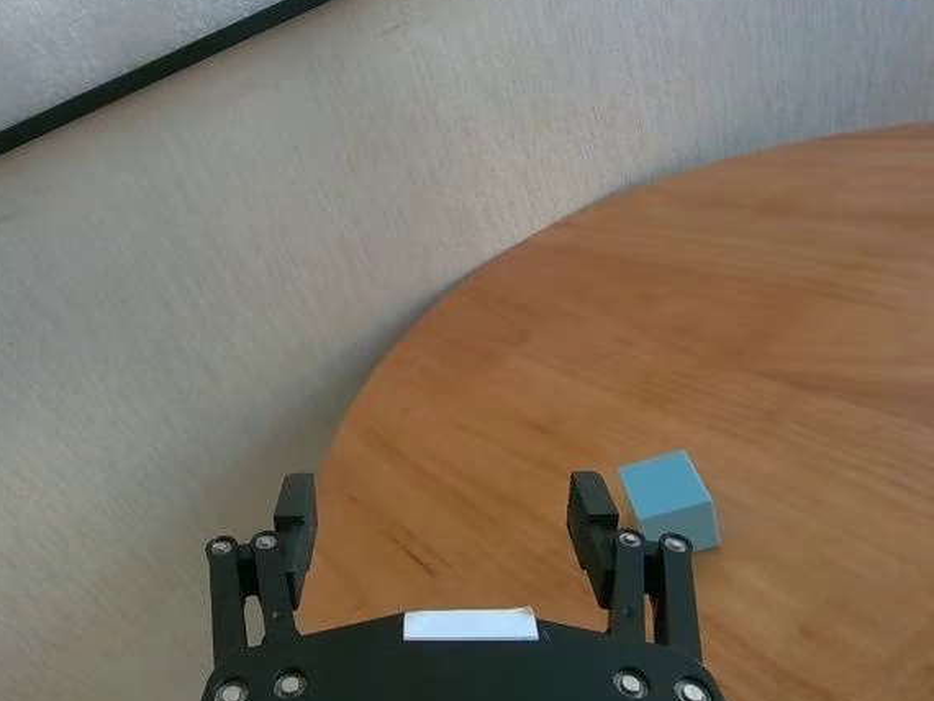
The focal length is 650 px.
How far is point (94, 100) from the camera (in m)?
0.393
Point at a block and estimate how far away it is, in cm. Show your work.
Pixel: (669, 500)
Edges: (636, 518), (709, 493)
Size in the image = √((709 − 636)² + (518 − 493)²) = 77 px
Real size ≈ 3.1 cm
Distance from the camera = focal length × real size / size in the image = 650 × 3.1 / 77 = 26.2 cm
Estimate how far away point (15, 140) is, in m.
0.388
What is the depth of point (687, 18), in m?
0.543
